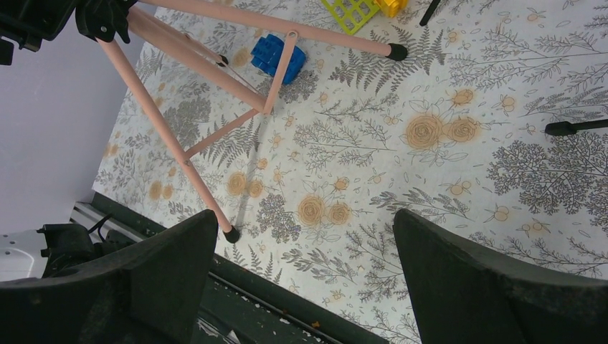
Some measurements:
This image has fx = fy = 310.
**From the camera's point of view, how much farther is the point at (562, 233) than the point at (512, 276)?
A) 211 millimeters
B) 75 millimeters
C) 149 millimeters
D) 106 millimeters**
A

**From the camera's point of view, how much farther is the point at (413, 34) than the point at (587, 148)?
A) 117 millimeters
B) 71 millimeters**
A

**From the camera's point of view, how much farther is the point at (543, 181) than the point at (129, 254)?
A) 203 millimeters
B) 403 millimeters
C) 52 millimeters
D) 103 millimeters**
A

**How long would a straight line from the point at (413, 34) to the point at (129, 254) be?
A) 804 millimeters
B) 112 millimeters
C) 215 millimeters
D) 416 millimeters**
D

